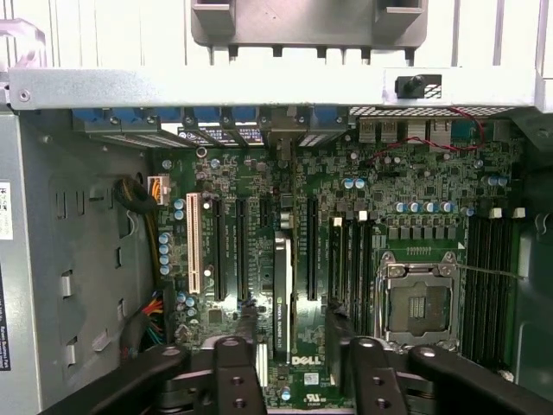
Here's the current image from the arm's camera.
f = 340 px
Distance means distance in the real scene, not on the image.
Prompt: What's the spatial distance between the spot at pixel x=383, y=38 and the spot at pixel x=492, y=86? No need to be exact. Tell me briefly.
Response: Close to 186mm.

Prompt: How far is the spot at pixel x=383, y=38 from where the picture was taken? No need to be exact. Tell me briefly.
Response: Roughly 299mm.

Prompt: depth of the spot at pixel x=492, y=86
No need to be exact. Tell me briefly.
Response: I'd estimate 142mm.

Prompt: what is distance of the spot at pixel x=224, y=54 to the camera
No need to be exact. Tell me briefly.
Response: Close to 302mm.

Prompt: What depth would a depth sensor at the camera report for the spot at pixel x=212, y=124? No need to be exact. Tell me briefly.
Response: About 185mm.

